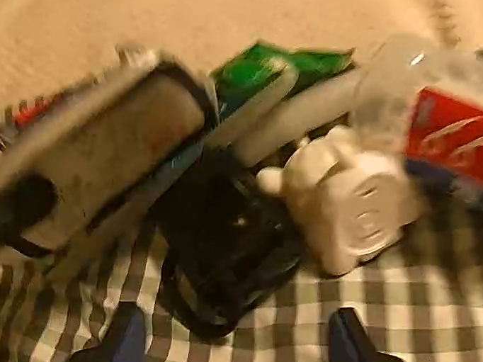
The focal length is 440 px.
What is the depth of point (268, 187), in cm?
20.2
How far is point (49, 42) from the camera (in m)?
0.34
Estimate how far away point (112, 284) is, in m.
0.20
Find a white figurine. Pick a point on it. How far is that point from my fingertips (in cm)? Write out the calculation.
Where the fingertips would meet: pixel (241, 322), depth ≈ 12.9 cm
White figurine: pixel (350, 200), depth ≈ 16.3 cm
Forward = object depth − fingertip depth = 16.3 − 12.9 = 3.4 cm
Right of the fingertips ≈ 4.2 cm
Down from the fingertips ≈ -3.7 cm
Straight-line distance = √(forward² + right² + down²) = √(3.4² + 4.2² + (-3.7)²) = 6.5 cm
